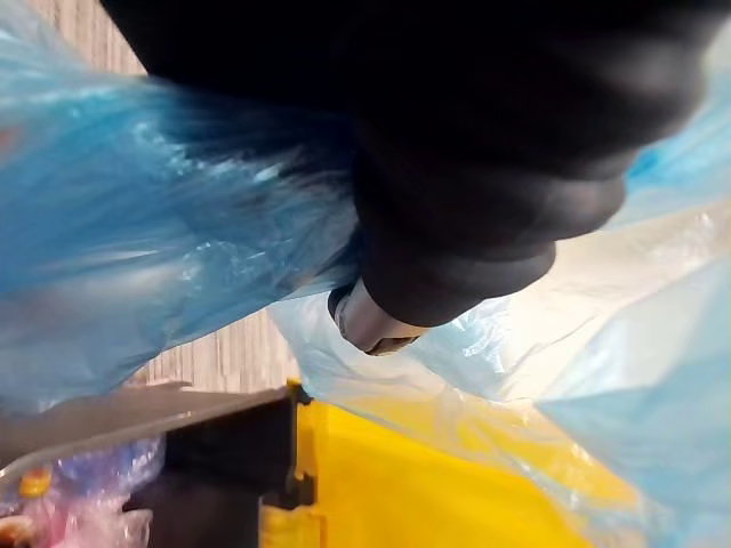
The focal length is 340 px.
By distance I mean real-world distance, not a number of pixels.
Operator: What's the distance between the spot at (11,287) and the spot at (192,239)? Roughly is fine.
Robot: 2 inches
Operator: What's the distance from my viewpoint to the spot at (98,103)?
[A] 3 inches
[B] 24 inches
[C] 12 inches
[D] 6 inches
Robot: A
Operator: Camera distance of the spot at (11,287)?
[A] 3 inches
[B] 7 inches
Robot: A
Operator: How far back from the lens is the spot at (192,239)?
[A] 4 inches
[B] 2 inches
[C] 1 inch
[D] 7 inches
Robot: A
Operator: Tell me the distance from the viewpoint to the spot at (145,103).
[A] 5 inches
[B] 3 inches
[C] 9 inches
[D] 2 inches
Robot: B
